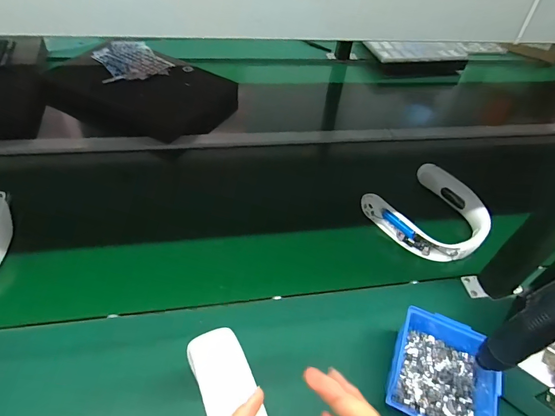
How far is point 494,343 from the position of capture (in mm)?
350

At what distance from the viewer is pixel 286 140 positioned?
97.5cm

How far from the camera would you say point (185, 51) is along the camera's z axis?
122.2cm

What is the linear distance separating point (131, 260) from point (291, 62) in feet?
3.147

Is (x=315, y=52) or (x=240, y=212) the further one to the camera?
(x=315, y=52)

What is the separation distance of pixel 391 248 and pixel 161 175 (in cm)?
55.5

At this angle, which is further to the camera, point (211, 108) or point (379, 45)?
point (379, 45)

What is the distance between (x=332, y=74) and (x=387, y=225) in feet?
2.725

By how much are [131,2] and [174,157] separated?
0.714 m

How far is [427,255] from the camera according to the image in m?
0.663

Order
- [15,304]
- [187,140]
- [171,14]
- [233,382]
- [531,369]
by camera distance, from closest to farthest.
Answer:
[233,382], [531,369], [15,304], [187,140], [171,14]

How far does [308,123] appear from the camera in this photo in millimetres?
1447

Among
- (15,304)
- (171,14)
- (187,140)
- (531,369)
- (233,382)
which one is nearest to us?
(233,382)

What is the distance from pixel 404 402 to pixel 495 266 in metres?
0.284

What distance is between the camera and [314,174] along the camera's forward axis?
0.988 meters

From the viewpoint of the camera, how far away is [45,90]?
0.858 metres

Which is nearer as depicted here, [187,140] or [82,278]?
[82,278]

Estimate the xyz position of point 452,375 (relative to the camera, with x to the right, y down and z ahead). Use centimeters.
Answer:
(24.4, 23.3, 49.7)

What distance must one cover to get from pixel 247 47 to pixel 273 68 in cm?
11.7

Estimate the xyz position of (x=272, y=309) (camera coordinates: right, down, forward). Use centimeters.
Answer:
(-0.8, 16.6, 57.9)

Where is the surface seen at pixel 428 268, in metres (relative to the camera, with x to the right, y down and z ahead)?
(0.288, 0.116, 0.681)

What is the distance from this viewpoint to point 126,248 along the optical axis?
2.153 feet

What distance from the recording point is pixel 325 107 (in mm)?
1406
